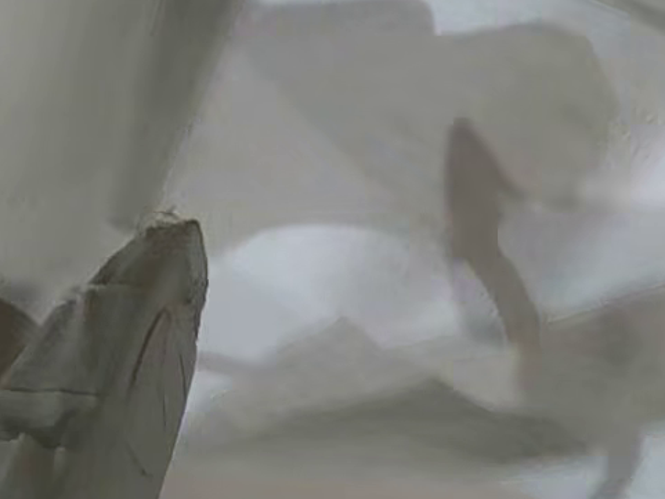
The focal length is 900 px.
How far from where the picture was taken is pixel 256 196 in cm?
23.0

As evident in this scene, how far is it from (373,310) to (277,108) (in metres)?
0.059

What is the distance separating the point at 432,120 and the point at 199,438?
0.387 ft

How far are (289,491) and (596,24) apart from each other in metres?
0.163

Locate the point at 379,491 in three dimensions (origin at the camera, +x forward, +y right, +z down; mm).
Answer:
(271, 15, 74)

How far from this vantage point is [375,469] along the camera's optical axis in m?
0.266

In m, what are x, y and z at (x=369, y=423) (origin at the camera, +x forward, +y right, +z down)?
(0.258, 0.011, 0.050)

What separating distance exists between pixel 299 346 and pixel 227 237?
1.46 inches

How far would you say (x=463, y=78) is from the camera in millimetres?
209

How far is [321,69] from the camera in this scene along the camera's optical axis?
0.698 ft

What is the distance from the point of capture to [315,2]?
0.674 feet

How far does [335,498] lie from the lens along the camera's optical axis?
0.273 meters

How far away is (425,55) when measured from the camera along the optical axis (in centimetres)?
20.8

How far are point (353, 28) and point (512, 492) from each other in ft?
0.476

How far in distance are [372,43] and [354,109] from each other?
17 mm

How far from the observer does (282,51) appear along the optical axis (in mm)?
212

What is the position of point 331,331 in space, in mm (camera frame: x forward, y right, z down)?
(245, 0, 22)

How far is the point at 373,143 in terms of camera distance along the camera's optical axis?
22.0 cm
